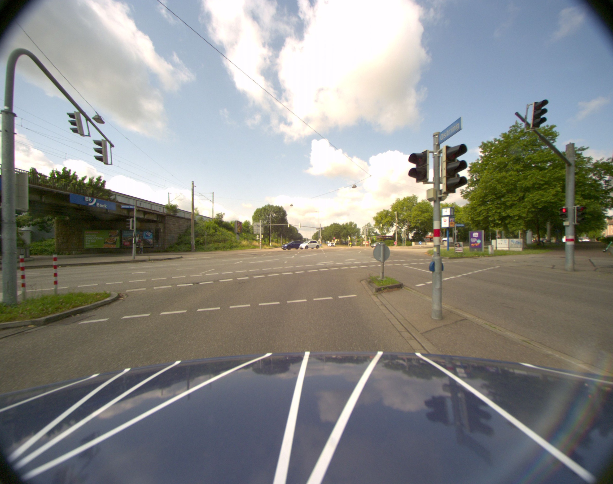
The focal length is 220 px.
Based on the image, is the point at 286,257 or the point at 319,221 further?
the point at 319,221

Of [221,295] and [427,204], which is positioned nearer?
[221,295]

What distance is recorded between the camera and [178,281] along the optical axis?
9290 mm

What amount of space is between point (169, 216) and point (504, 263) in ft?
141

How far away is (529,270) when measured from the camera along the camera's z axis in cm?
1216

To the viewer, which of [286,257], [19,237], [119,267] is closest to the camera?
[119,267]

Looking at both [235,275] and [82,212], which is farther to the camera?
[82,212]

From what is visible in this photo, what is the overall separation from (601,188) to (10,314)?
4494 centimetres

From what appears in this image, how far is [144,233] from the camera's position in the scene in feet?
107

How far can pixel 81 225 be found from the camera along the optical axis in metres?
28.7

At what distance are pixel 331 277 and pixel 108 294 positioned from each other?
8377mm

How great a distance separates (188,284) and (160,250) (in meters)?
31.1

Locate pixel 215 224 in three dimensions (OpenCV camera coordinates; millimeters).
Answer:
(-19631, -4271, 45894)

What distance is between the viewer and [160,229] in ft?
112

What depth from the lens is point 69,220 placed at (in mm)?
28007

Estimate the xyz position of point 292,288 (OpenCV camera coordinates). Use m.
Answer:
(-0.52, 1.56, 7.60)

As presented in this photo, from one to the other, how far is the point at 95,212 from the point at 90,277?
23732 millimetres

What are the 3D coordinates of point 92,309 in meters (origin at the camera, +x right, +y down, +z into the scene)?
(-5.35, 1.63, 5.35)

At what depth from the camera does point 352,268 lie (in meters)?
13.6

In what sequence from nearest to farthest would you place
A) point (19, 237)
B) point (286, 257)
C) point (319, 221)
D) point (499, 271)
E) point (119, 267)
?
point (499, 271), point (119, 267), point (286, 257), point (19, 237), point (319, 221)

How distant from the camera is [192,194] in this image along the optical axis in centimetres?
3523

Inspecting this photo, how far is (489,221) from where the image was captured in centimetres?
3050

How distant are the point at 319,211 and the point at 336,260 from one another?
4208cm
